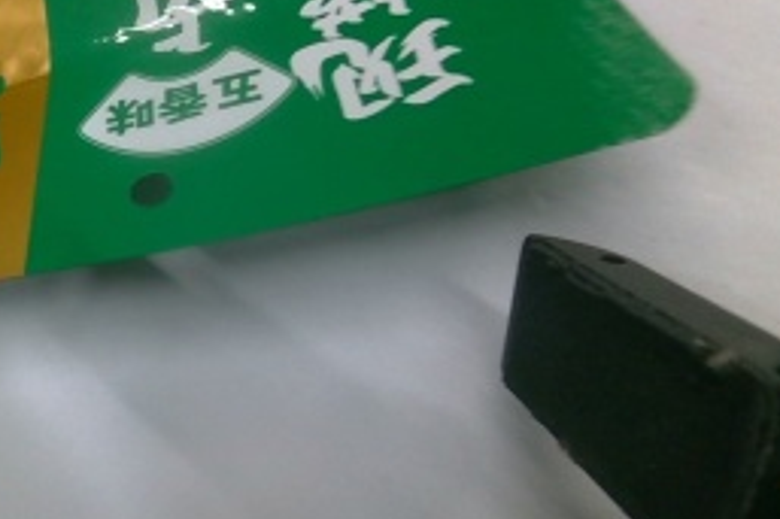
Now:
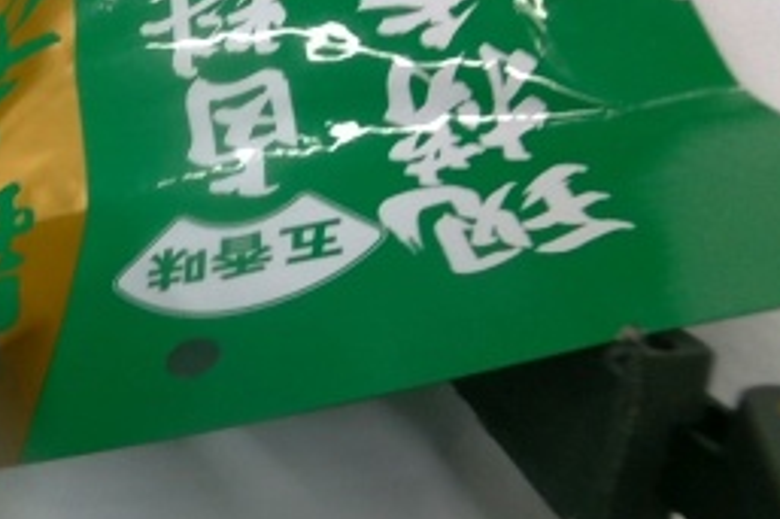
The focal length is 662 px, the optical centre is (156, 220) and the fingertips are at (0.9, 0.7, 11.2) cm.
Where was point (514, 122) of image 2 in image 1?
out of view
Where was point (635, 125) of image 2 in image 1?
out of view
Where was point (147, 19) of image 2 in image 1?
out of view
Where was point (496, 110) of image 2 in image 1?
out of view
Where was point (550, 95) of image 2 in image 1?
out of view
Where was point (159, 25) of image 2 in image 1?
out of view
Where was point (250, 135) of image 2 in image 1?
[187, 4]
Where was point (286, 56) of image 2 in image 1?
out of view
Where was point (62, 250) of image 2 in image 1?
[31, 107]
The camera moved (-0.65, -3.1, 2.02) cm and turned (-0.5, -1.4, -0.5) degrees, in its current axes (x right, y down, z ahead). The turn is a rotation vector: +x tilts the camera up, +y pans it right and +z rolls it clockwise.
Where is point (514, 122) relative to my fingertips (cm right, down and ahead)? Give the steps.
In image 1: out of view, so can't triangulate
Depth by eye: about 10.4 cm
Right of the camera = (x - centre x) * depth / focal length = (514 - 156) * 10.4 / 662 = 5.6 cm
Down from the camera = (y - centre y) * depth / focal length = (122 - 220) * 10.4 / 662 = -1.5 cm
From the fingertips = (right, down, depth) - fingertips = (5.6, -1.5, 10.4) - (0.9, 0.7, 11.2) = (4.7, -2.2, -0.8) cm
If I closed now, would that point be between the fingertips? no
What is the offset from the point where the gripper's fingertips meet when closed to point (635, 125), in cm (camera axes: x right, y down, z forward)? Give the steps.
In image 1: out of view, so can't triangulate
Depth by eye: about 10.0 cm
Right of the camera = (x - centre x) * depth / focal length = (635 - 156) * 10.0 / 662 = 7.2 cm
Down from the camera = (y - centre y) * depth / focal length = (125 - 220) * 10.0 / 662 = -1.4 cm
From the fingertips = (right, down, depth) - fingertips = (7.2, -1.4, 10.0) - (0.9, 0.7, 11.2) = (6.3, -2.1, -1.2) cm
If I closed now, would that point be between the fingertips? no
